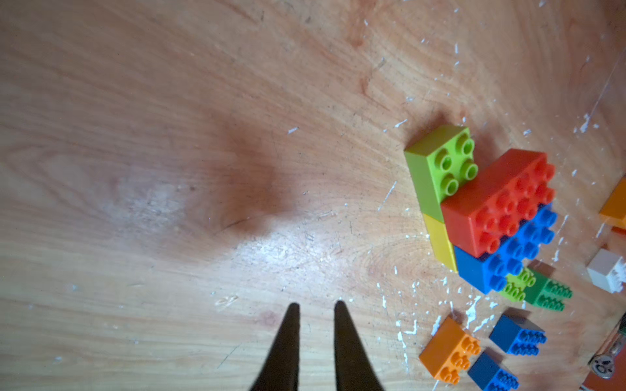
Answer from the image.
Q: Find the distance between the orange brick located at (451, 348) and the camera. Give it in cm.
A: approximately 20 cm
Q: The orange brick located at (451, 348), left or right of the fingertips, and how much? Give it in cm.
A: right 12 cm
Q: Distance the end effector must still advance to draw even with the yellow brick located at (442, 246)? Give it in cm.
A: approximately 6 cm
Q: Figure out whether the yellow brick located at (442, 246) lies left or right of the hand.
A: right
